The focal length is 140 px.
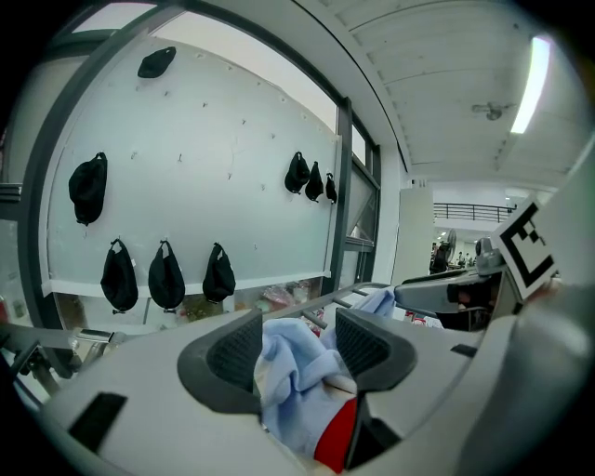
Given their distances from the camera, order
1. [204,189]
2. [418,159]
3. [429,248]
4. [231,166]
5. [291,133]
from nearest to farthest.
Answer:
[204,189]
[231,166]
[291,133]
[429,248]
[418,159]

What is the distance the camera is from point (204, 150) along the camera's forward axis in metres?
0.471

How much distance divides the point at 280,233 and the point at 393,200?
5.148 ft

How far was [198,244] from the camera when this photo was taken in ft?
1.657

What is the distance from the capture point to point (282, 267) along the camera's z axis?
821mm

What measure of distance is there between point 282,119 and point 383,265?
5.824 ft

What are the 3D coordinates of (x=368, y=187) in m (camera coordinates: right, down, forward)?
(0.855, -0.644, 1.595)

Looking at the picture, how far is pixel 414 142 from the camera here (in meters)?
1.669

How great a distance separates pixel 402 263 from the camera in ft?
4.683

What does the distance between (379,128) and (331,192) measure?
4.578 feet

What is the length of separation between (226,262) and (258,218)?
0.266m

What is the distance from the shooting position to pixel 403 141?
1.635 meters

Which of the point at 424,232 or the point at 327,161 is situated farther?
the point at 424,232

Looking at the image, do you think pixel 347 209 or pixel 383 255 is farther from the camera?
pixel 383 255

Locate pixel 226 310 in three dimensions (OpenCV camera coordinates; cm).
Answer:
(-41.2, 39.9, 68.9)

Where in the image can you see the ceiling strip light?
(537, 80)

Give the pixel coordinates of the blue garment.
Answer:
[289, 372]

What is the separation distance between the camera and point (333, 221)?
3.569 feet

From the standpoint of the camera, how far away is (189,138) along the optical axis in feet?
1.360
